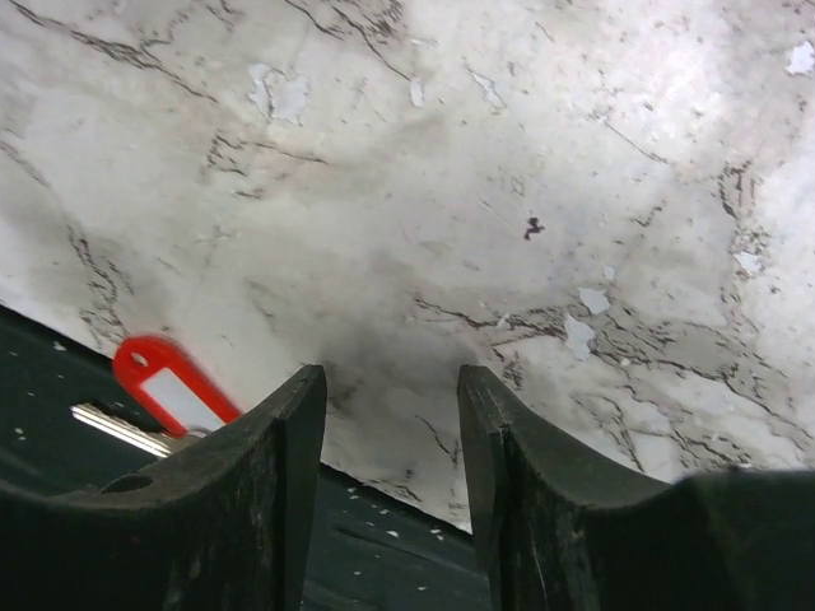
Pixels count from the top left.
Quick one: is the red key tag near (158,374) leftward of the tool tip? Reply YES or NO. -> YES
